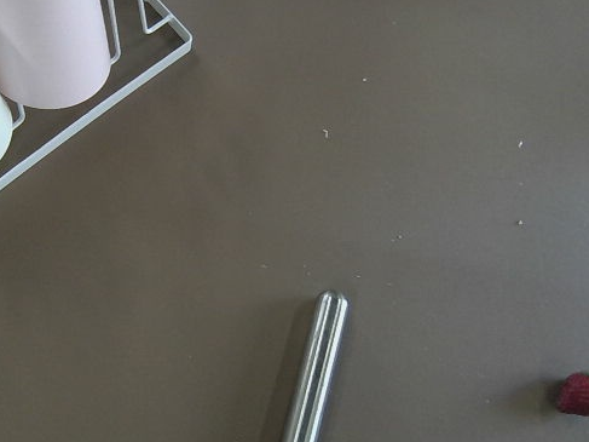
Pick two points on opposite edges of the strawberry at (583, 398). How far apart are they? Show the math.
Physical size ~ 3.2 cm
Opposite edges: (583, 372), (583, 415)
Size in the image = 415 - 372 = 43 px
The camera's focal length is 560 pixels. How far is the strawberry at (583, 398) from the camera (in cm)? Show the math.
Depth = focal length * physical size / size in the image = 560 * 3.2 / 43 = 41.7 cm
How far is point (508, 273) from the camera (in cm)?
45.4
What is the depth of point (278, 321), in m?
0.412
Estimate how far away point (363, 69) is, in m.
0.480
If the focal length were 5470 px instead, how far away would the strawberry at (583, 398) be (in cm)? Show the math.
Depth = focal length * physical size / size in the image = 5470 * 3.2 / 43 = 407.1 cm
